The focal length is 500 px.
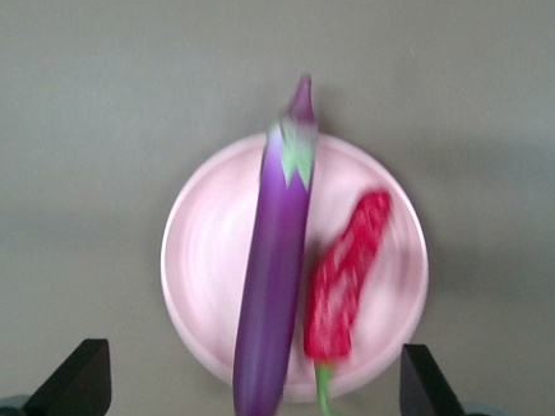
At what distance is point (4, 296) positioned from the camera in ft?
1.391

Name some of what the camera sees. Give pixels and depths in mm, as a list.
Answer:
- eggplant [272,282]: 342 mm

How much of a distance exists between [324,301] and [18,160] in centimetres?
27.3

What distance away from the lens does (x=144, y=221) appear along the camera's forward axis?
402mm

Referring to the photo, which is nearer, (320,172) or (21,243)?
(320,172)

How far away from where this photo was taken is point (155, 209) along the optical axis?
0.400 meters

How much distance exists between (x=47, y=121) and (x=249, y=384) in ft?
0.851

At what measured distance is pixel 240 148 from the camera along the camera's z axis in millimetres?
363

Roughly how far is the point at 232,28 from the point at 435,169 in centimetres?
18.9

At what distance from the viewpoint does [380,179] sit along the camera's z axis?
359 millimetres

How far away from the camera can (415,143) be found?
0.372 m

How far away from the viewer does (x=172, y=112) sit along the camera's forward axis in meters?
0.388

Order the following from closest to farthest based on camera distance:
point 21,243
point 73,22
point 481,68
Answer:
point 481,68 → point 73,22 → point 21,243

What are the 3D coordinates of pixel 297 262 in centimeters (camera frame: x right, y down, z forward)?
(1.4, 3.7, 34.6)

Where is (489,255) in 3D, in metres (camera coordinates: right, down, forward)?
(0.163, 0.037, 0.377)

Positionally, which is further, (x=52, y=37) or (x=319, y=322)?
(x=52, y=37)

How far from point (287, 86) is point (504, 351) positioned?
0.267 metres

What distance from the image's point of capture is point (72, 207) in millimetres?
407
